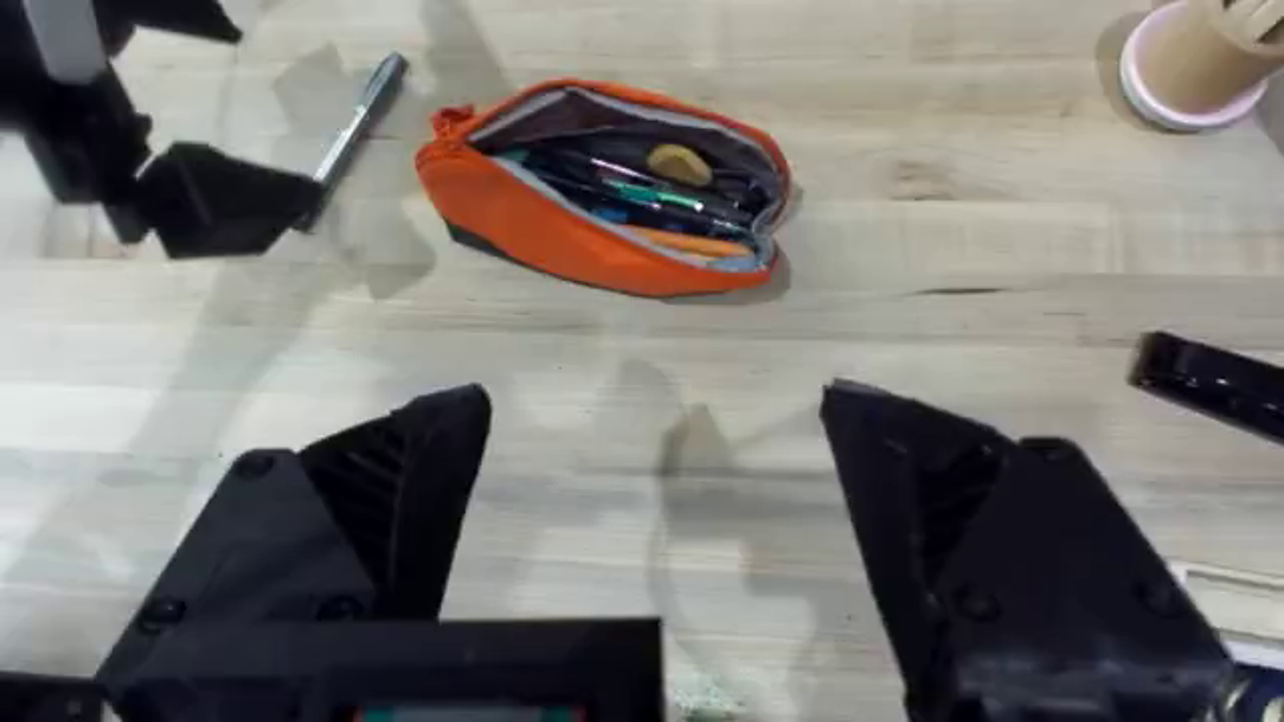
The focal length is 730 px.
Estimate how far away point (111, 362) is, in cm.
52.0
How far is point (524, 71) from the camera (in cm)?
50.7
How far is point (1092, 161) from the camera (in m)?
0.45
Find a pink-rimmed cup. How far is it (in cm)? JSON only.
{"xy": [1188, 61], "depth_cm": 40.6}
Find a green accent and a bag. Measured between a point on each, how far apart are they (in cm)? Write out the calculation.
Green accent: pixel (647, 195), depth: about 44.9 cm
Bag: pixel (602, 191), depth: about 45.4 cm
Gap across the image: about 2.7 cm
Depth gap = 45.4 - 44.9 = 0.5 cm
Distance = sqrt(gap across the image^2 + depth gap^2) = sqrt(2.7^2 + 0.5^2) = 2.7 cm
